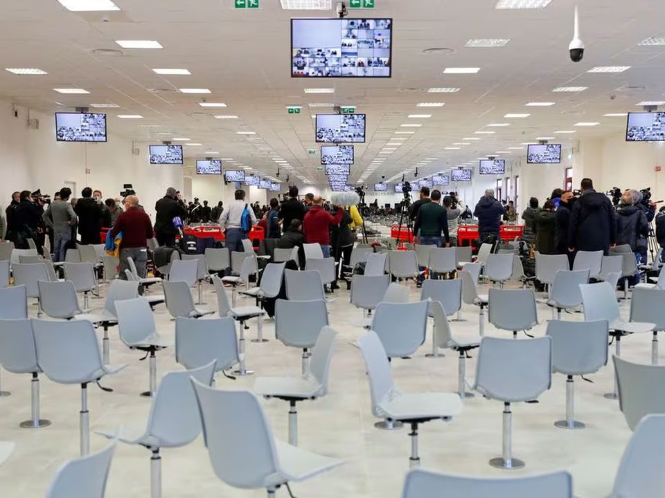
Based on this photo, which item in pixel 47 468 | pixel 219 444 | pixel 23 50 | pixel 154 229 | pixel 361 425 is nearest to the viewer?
pixel 219 444

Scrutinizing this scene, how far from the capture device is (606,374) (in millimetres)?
6945

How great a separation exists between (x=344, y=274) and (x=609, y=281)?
18.2 feet

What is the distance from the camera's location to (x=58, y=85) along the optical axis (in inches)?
533

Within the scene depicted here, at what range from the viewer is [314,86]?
13641 millimetres

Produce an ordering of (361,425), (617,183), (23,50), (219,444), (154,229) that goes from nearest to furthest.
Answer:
(219,444), (361,425), (23,50), (154,229), (617,183)

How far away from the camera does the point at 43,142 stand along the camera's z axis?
17547mm

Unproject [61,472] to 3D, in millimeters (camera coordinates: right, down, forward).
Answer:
(-736, 609, 2146)

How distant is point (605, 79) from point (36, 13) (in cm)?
898

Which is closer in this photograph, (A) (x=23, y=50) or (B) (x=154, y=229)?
(A) (x=23, y=50)

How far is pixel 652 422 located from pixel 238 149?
83.4ft

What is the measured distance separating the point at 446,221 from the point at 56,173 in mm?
10145

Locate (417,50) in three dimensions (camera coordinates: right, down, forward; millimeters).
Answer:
(1133, -2659, 10555)

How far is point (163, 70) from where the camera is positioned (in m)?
12.1

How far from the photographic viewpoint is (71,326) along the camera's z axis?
190 inches

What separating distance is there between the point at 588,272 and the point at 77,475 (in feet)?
23.0

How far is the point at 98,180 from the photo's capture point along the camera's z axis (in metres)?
21.2

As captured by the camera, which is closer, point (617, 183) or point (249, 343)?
point (249, 343)

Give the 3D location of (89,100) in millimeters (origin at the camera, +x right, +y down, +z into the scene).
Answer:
(-4753, -2900, 15430)

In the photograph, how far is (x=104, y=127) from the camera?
1492 cm

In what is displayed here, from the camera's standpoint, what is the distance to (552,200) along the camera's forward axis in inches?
512

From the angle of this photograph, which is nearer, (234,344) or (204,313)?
(234,344)

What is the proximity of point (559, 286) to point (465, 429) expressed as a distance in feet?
11.0
